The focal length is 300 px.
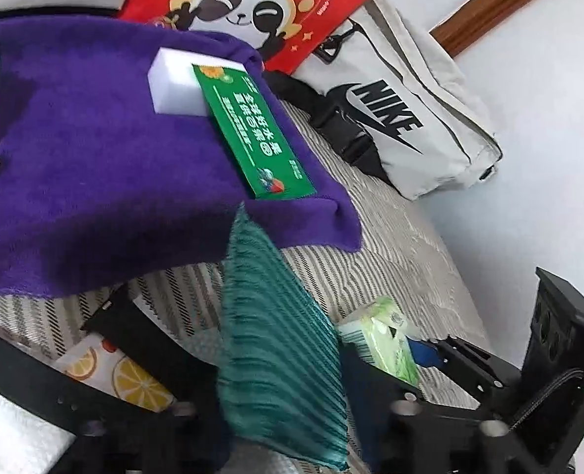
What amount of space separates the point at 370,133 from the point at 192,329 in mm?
329

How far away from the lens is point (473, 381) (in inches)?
6.73

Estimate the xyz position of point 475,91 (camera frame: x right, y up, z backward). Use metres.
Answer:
(0.384, 0.324, -0.502)

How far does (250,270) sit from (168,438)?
63 mm

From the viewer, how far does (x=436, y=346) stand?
0.639ft

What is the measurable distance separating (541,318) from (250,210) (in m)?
0.194

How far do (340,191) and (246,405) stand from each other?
0.542ft

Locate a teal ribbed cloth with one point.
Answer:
[279,351]

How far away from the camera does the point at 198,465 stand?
0.058 metres

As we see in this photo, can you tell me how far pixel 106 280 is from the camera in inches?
4.56

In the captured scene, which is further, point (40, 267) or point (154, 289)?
point (154, 289)

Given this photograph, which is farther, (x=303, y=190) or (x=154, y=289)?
(x=303, y=190)

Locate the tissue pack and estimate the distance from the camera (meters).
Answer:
[378,335], 0.165 meters

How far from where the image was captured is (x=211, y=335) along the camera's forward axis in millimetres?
140

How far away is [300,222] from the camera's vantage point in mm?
191

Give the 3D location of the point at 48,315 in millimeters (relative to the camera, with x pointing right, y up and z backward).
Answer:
(-103, -29, -93)

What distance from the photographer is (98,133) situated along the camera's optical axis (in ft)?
0.495

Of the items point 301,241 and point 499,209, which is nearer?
point 301,241

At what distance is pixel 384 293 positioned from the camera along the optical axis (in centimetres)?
25.9
